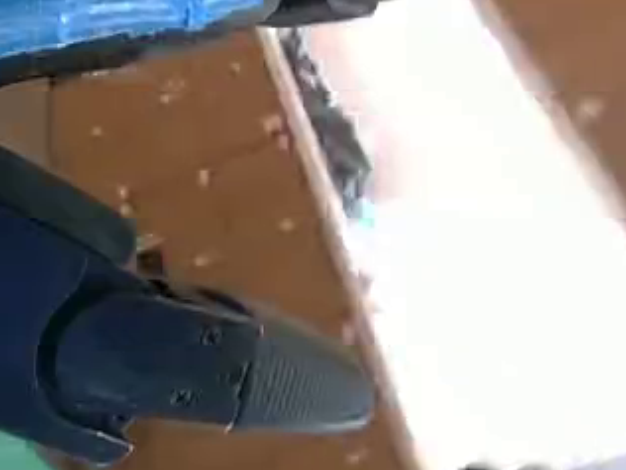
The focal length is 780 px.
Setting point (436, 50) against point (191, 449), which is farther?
point (436, 50)

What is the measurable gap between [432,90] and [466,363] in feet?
3.021

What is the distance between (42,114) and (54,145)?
17.0 cm

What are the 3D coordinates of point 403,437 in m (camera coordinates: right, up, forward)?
(0.186, -0.419, 1.682)

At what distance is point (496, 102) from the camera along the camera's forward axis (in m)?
2.316

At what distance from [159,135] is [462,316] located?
3.481ft

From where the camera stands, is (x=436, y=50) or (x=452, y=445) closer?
(x=452, y=445)

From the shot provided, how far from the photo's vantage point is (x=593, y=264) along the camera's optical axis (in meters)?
1.954

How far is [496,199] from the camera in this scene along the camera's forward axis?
2.159 metres

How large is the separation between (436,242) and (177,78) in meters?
1.003

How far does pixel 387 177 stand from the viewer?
233.5 cm

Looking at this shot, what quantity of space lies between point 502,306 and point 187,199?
0.903m

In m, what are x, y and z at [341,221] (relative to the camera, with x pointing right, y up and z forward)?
(0.075, 0.040, 2.102)

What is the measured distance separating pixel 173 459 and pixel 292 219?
2.199 feet

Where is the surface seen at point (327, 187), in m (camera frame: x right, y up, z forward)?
(0.039, 0.134, 2.151)

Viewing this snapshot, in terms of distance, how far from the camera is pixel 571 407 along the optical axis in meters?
1.828

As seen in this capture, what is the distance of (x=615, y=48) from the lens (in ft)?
6.886

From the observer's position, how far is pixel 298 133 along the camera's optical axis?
7.387ft

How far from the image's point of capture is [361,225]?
223.1cm

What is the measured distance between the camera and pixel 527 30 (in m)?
2.240
